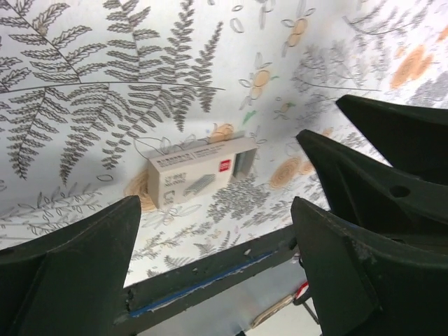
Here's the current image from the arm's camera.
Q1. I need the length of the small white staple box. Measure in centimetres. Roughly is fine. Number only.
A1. 8

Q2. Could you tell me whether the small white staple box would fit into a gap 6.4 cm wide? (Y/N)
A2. Y

